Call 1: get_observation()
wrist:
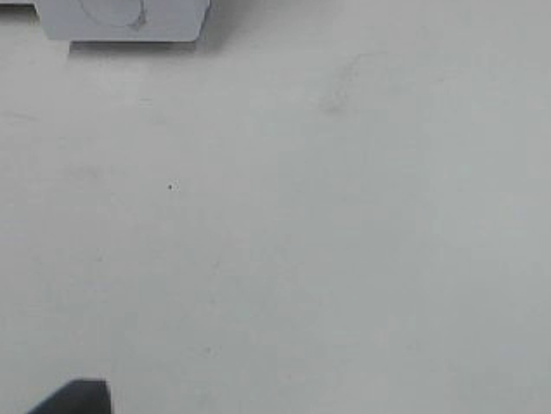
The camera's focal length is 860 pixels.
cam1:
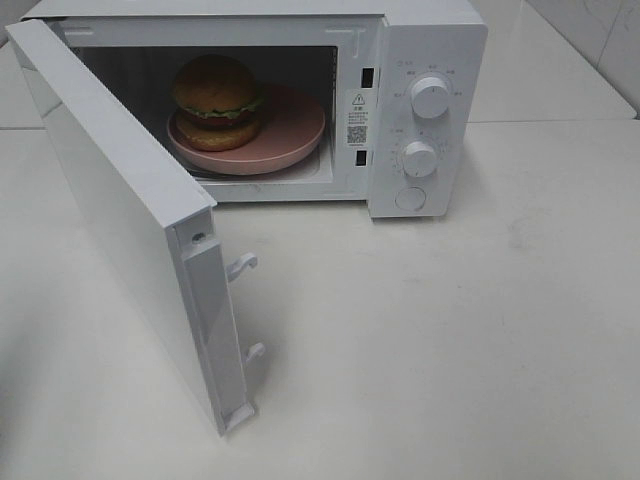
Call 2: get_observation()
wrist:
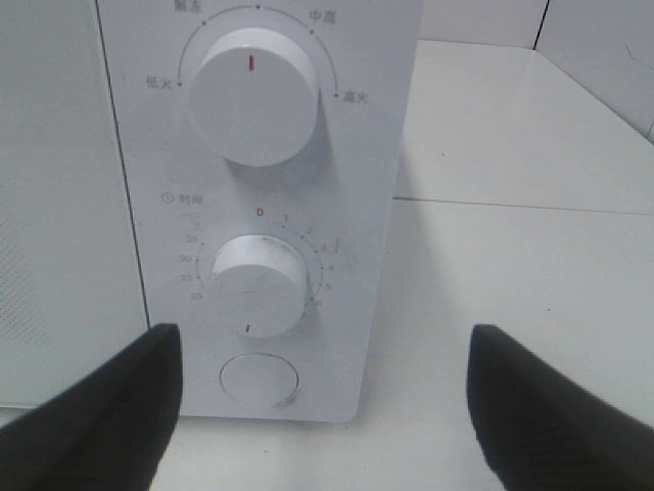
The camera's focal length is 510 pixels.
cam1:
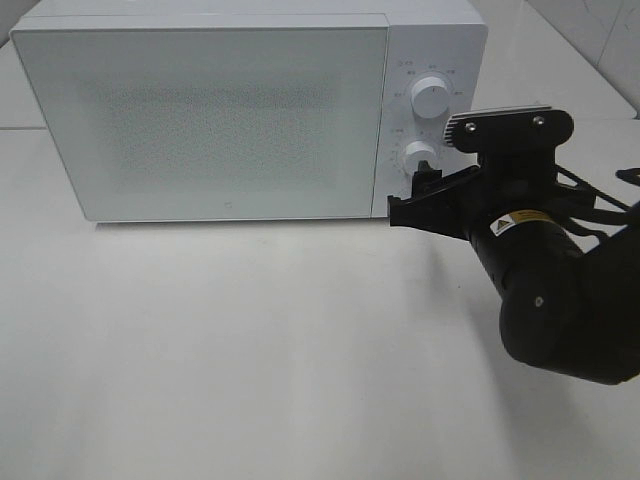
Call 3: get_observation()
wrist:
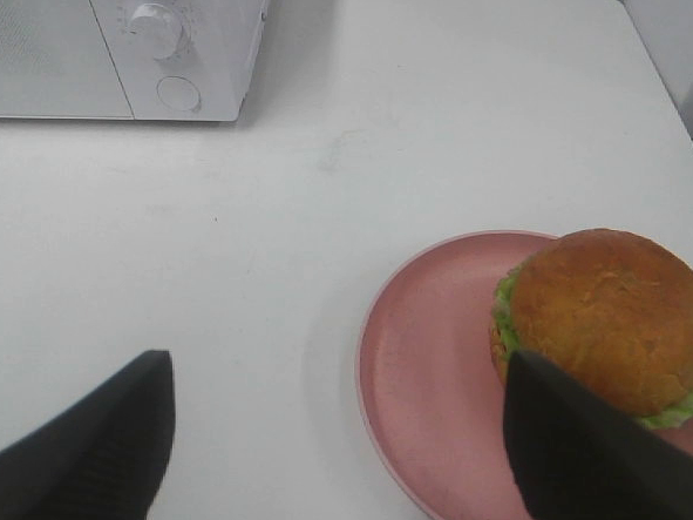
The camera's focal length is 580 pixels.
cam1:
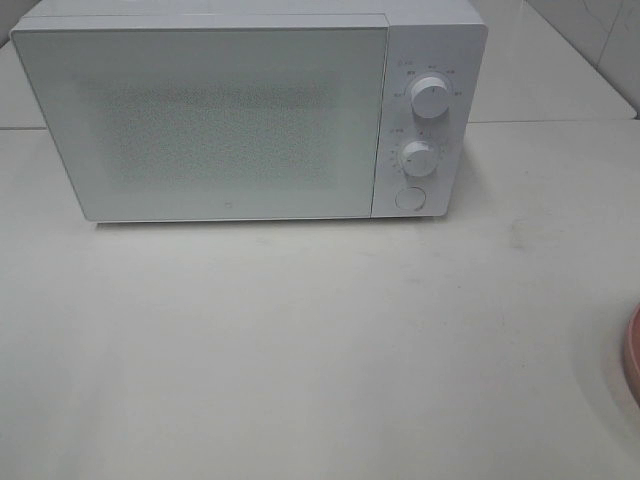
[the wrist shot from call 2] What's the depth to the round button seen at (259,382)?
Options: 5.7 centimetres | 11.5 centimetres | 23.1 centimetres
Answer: 23.1 centimetres
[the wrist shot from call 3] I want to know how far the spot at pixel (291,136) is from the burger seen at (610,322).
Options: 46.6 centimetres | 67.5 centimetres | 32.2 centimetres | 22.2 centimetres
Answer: 32.2 centimetres
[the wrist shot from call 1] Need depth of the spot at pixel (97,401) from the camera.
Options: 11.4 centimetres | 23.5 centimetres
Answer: 11.4 centimetres
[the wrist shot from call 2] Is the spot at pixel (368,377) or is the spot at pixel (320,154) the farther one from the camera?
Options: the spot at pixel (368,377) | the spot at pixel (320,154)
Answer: the spot at pixel (368,377)
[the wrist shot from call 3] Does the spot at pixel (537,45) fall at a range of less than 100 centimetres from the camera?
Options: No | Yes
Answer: Yes
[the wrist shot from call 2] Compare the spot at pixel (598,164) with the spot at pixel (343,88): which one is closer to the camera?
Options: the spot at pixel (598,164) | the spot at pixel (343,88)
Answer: the spot at pixel (343,88)
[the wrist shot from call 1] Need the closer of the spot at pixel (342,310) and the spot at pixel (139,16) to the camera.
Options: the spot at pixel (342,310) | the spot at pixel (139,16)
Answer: the spot at pixel (342,310)
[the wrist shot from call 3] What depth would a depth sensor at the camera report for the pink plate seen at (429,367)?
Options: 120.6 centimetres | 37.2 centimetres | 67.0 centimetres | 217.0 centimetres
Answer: 37.2 centimetres
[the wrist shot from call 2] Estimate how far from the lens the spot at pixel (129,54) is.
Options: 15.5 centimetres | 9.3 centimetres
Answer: 15.5 centimetres
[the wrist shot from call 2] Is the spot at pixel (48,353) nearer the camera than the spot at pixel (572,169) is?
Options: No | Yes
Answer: Yes
